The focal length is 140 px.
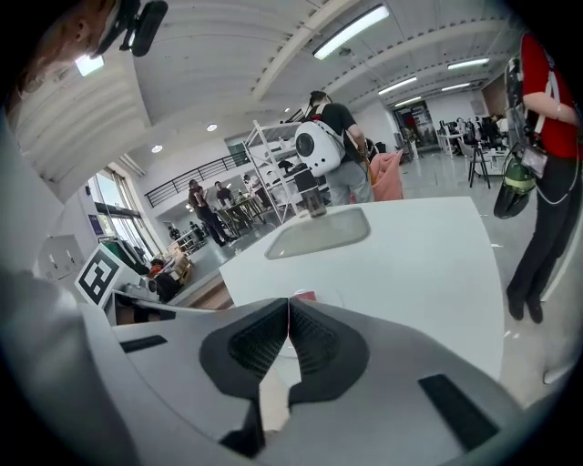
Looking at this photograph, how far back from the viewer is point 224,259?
238.6 centimetres

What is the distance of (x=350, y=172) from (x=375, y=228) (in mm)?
833

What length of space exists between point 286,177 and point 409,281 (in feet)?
6.79

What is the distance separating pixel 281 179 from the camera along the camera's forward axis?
77.40 inches

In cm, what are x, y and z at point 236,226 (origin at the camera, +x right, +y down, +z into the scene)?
(-138.7, -13.6, 336.2)

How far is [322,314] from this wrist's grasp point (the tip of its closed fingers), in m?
0.04

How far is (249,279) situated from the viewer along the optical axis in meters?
0.41

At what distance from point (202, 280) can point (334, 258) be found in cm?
234.5

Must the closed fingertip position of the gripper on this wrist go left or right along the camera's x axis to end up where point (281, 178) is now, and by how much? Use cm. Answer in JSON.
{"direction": "left", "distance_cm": 12.8}

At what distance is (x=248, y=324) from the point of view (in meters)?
0.07

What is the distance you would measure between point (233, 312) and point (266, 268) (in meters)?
0.36

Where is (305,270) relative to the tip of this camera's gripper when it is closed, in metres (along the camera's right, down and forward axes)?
(0.044, 0.046, 0.232)

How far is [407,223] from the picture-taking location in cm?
30.6

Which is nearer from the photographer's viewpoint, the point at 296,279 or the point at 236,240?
the point at 296,279

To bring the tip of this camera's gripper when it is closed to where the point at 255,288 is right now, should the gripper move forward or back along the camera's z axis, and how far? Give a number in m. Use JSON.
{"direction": "forward", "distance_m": 0.252}

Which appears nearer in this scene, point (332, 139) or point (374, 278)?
point (374, 278)

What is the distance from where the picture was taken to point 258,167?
7.638 feet

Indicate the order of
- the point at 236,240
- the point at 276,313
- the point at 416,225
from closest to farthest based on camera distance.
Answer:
the point at 276,313
the point at 416,225
the point at 236,240

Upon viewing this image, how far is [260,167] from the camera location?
2371 mm

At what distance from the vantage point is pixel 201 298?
1.56m

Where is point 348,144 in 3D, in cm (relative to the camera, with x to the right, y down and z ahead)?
(46.2, -70.4, 95.6)

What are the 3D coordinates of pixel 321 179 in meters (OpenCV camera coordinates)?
(0.596, -1.030, 2.611)

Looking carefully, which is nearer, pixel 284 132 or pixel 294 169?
pixel 294 169

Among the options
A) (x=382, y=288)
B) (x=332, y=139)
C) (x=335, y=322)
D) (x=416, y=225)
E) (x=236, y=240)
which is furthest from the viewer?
(x=236, y=240)

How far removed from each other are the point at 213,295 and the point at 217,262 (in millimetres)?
851

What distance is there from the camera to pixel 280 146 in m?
2.05

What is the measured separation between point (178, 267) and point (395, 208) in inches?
126.32
